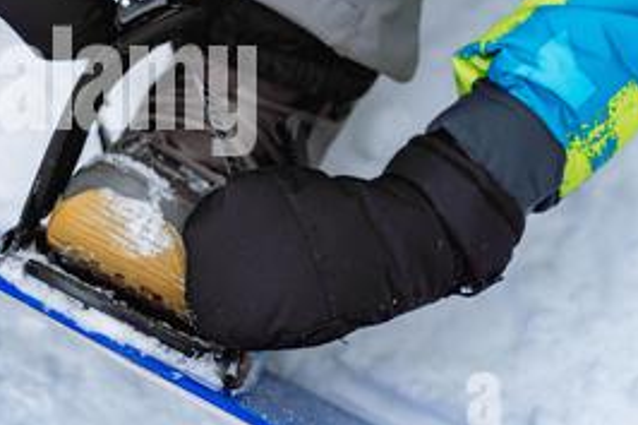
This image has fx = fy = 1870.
camera to the snowboard binding at (27, 243) distance pls
[A] 204 cm
[B] 127 cm
B
Measure how far the black glove at (344, 248) and the black snowboard boot at (202, 145) are from each other.
[A] 17 cm
[B] 25 cm
A
Depth estimate for the spot at (267, 258), please.
[A] 116 cm
[B] 185 cm
A
